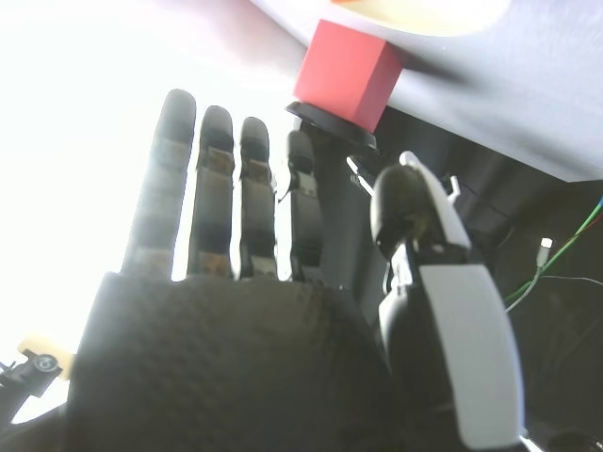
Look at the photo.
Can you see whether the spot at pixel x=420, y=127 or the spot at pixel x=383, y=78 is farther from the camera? spot at pixel x=420, y=127
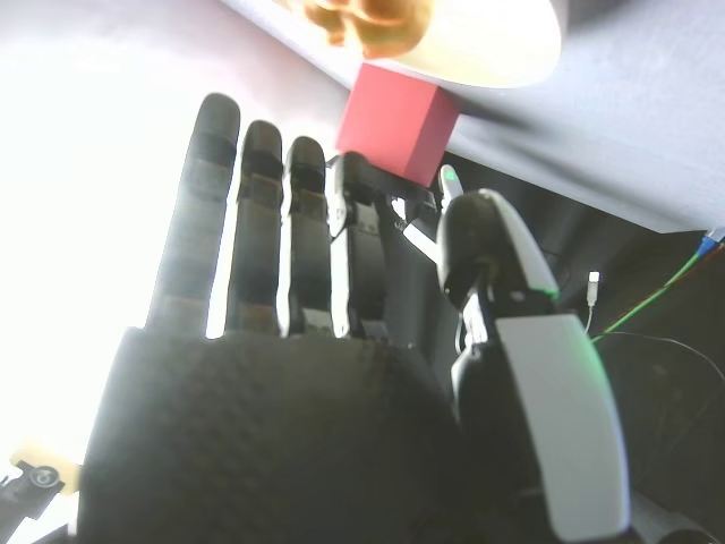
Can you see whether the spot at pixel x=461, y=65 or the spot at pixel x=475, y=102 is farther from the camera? spot at pixel x=475, y=102
